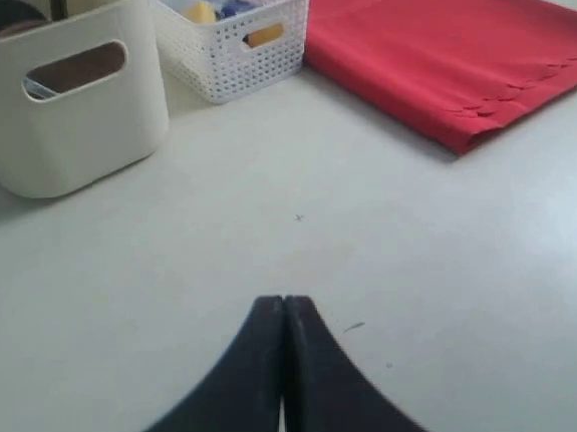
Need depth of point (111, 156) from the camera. 429 millimetres
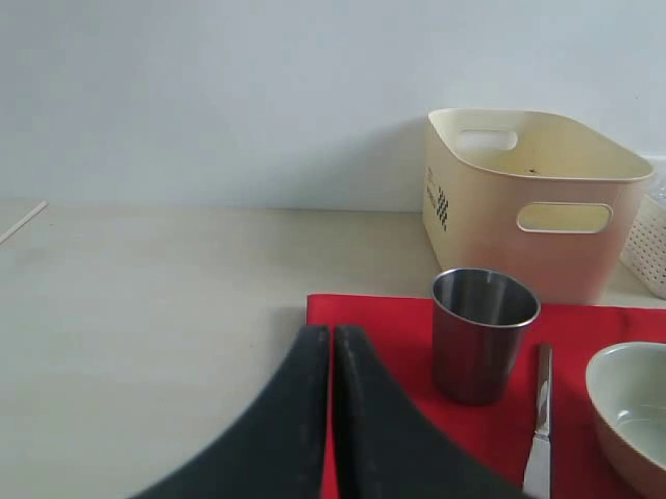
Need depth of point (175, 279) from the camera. 541 millimetres
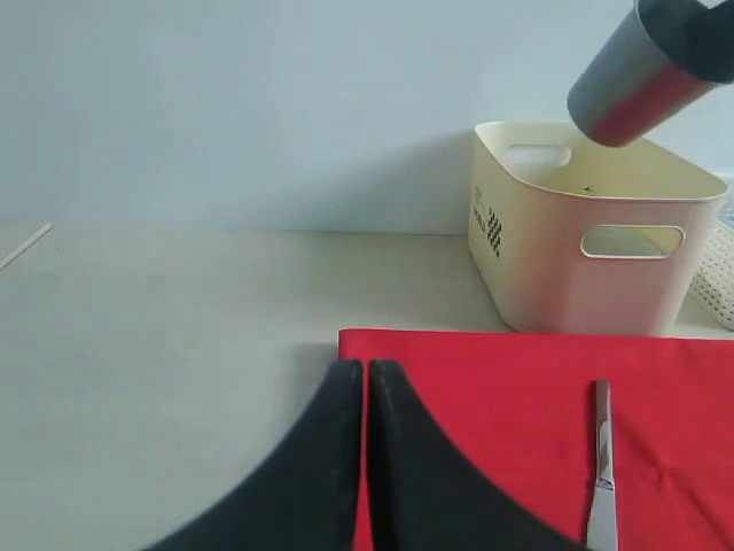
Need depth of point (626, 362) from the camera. 463 millimetres
